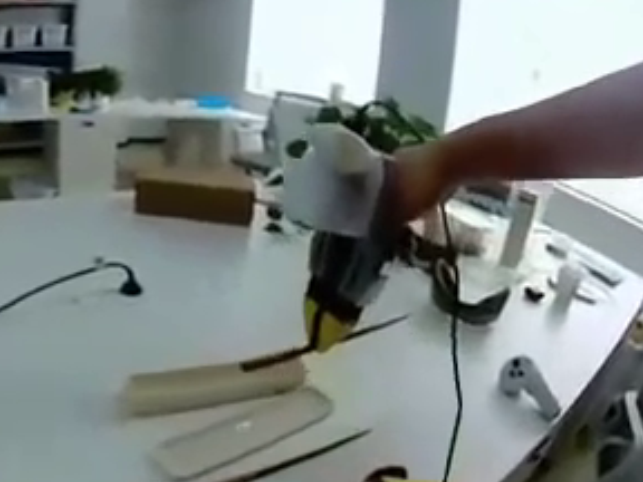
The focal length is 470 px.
pixel (336, 273) or pixel (54, 193) farther away: pixel (54, 193)
depth at pixel (99, 14): 494 cm
pixel (298, 335) distance from viewpoint: 74 cm
pixel (425, 264) distance from viewpoint: 116 cm
estimated 3D distance, pixel (336, 273) to pixel (30, 159): 496 cm
pixel (414, 76) z distance from camera: 304 cm
distance between pixel (298, 335) and pixel (54, 193): 287 cm
